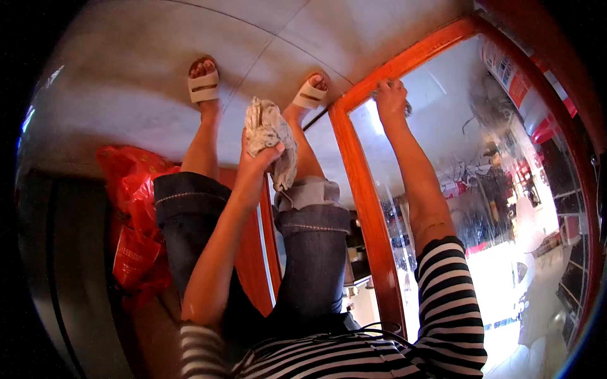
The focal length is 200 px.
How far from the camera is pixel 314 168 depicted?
485mm

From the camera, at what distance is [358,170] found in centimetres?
52.9

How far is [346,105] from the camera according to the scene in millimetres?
570

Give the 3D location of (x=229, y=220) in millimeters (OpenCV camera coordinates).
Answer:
(-123, 33, 261)

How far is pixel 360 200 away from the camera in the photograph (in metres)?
0.518

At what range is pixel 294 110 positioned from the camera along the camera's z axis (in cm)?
54.2

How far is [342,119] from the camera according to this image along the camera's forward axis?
1.894 ft

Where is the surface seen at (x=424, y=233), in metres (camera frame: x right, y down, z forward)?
(0.162, 0.053, 0.253)

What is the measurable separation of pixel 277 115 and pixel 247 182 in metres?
0.104

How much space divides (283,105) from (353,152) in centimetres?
27.8

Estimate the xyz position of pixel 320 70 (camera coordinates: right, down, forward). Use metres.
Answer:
(0.015, -0.364, 0.474)

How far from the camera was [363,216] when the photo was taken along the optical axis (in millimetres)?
504

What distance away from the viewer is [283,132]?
10.80 inches

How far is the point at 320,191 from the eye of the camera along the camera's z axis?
38.5cm
